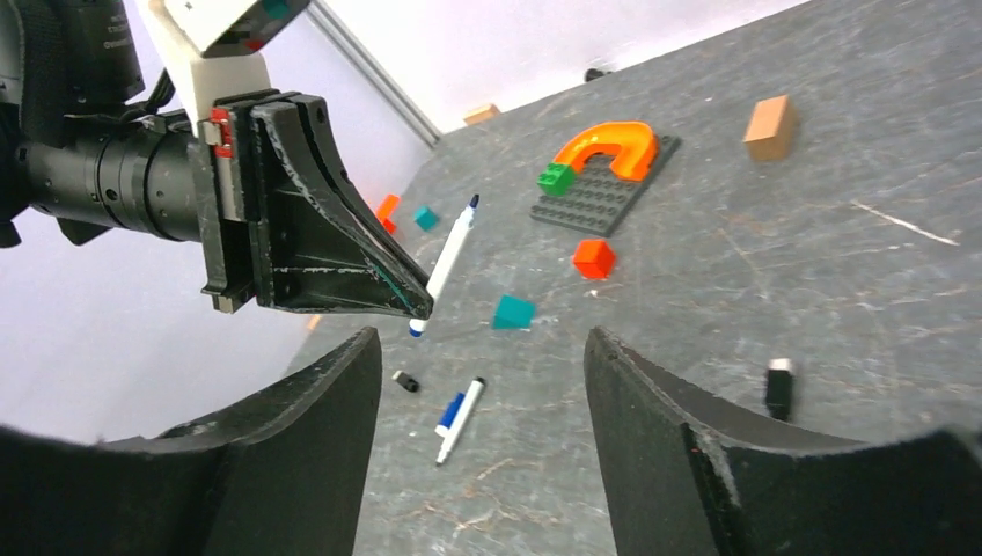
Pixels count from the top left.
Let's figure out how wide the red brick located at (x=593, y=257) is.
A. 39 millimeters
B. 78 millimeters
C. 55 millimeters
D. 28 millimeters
A
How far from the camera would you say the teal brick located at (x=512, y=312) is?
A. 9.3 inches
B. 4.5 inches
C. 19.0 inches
C
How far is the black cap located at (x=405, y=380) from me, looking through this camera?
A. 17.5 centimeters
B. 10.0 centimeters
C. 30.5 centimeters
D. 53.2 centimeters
D
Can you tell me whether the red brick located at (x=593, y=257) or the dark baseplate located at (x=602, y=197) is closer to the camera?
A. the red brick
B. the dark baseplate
A
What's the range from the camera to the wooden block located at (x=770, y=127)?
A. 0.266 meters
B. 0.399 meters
B
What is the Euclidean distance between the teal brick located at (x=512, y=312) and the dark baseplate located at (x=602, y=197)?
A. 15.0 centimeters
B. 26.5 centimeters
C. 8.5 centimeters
A
